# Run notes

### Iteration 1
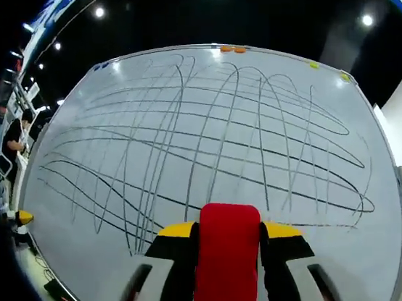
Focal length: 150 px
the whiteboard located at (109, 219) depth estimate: 5.8 inches

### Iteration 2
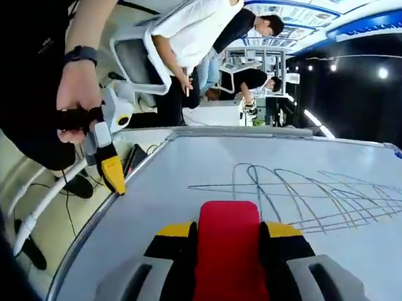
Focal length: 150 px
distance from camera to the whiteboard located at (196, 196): 6.6 inches
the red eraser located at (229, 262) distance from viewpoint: 3.1 inches
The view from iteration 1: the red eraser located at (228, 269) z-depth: 3.3 inches
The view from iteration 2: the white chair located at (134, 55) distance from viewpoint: 24.2 inches
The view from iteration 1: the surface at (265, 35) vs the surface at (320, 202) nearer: the surface at (320, 202)
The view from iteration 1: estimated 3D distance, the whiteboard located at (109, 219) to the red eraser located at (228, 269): 5.7 inches
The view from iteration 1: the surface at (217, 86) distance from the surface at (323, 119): 7.1 inches
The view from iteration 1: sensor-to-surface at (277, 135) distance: 6.8 inches
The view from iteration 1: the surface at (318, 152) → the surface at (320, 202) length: 2.7 inches
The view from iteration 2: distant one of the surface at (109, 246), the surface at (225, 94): the surface at (225, 94)
